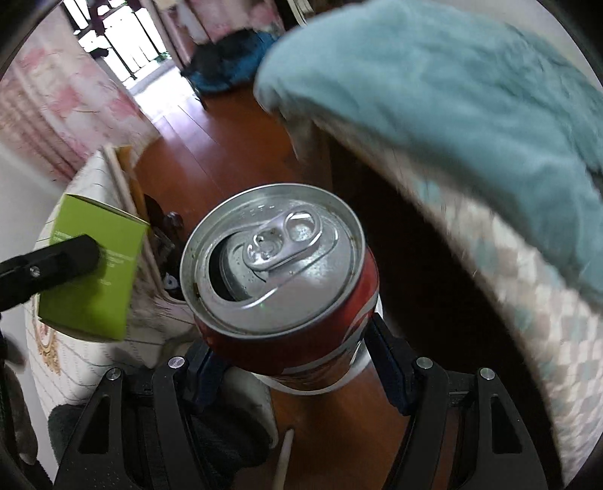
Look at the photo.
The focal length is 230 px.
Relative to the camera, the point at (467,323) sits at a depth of 20.5 in.
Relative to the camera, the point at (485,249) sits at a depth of 6.8 in.
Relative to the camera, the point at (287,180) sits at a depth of 30.9 in.
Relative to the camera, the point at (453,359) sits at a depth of 19.6 in.
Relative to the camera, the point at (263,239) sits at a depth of 3.2 in.
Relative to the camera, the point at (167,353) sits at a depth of 11.2 in.
